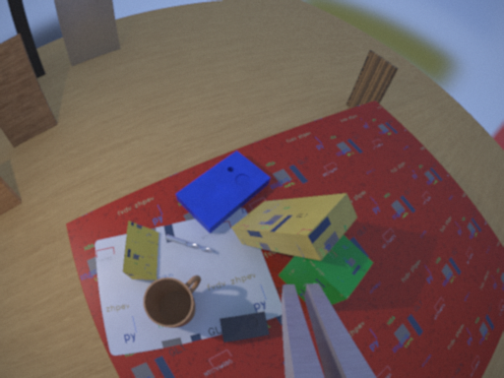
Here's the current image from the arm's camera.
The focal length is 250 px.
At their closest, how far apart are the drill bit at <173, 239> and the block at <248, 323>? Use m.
approximately 0.137m
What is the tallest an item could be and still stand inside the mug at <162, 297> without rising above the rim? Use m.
approximately 0.089m
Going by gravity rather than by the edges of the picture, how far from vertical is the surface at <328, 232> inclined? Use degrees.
approximately 56 degrees
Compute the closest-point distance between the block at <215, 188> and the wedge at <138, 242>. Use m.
approximately 0.082m
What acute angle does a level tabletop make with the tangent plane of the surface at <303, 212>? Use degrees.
approximately 56 degrees
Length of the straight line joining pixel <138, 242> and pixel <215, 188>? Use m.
approximately 0.210m
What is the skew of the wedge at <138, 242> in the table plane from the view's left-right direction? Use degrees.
approximately 84 degrees
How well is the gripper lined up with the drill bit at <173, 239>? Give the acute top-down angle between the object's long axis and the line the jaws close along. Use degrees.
approximately 13 degrees
